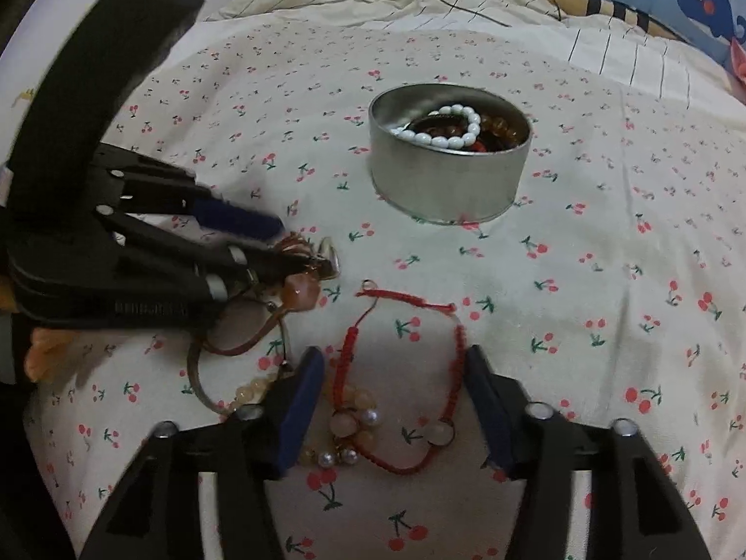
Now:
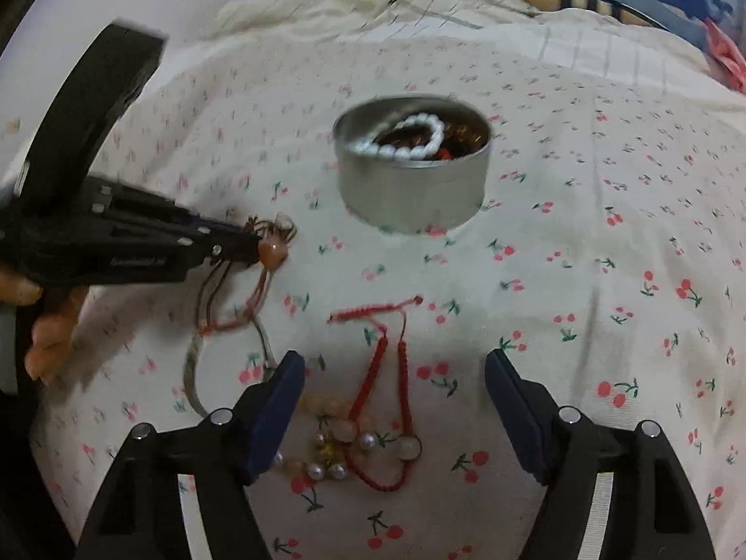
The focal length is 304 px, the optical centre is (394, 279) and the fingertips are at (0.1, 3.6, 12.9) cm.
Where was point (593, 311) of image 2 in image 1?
[622, 317]
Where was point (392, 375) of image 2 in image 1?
[422, 369]
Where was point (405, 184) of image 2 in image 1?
[440, 173]
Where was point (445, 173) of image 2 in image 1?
[481, 166]
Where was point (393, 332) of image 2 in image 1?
[425, 326]
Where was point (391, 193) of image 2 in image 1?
[425, 181]
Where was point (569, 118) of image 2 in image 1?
[599, 123]
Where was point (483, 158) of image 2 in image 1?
[522, 154]
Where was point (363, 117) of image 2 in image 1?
[398, 101]
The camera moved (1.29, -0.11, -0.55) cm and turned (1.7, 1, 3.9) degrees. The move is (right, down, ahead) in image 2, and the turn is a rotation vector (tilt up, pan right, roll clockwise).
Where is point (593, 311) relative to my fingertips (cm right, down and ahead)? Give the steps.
In image 1: (622, 317)
Lens distortion: too large to triangulate
Depth ≈ 11.6 cm
Right of the camera ≈ 9.0 cm
Down from the camera ≈ 1.4 cm
From the fingertips = (right, down, depth) − fingertips = (9.0, 1.4, 11.6) − (0.1, 3.6, 12.9) = (8.9, -2.2, -1.3) cm
Between the fingers? no
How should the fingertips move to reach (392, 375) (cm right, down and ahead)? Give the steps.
In image 1: (422, 369)
Lens distortion: small
With the camera's turn undone = (422, 369) rotated by (-1.7, -1, -3.9) degrees = (423, 377)
Parallax in x = 423 − 392 = 31 px
Pixels from centre = 423 − 394 = 29 px
Depth = (focal length × move right − pixels from centre × move ahead) / parallax = (304 × 1.29 − 29 × (-0.55)) / 31 = (392.16 − (-15.95)) / 31 = 408.11 / 31 = 13.2 cm
Right of the camera = (x − centre x) × depth / focal length = (392 − 394) × 13.2 / 304 = -0.1 cm
Down from the camera = (y − centre y) × depth / focal length = (375 − 279) × 13.2 / 304 = 4.2 cm
From the fingertips = (right, down, depth) − fingertips = (-0.1, 4.2, 13.2) − (0.1, 3.6, 12.9) = (-0.2, 0.6, 0.3) cm
Between the fingers? yes
